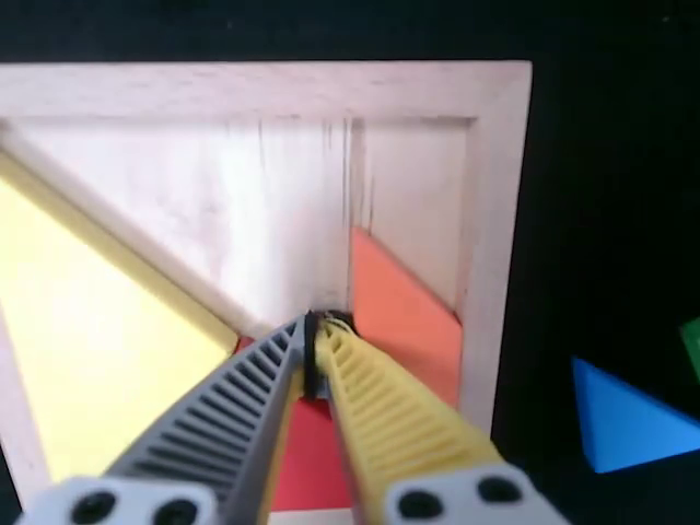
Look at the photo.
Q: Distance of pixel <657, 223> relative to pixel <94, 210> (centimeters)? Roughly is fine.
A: 12 centimeters
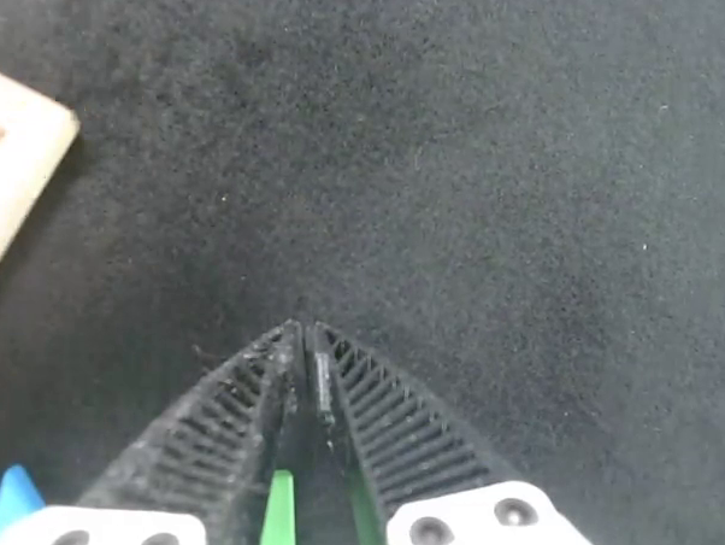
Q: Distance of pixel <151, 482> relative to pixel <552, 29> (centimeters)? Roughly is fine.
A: 18 centimeters
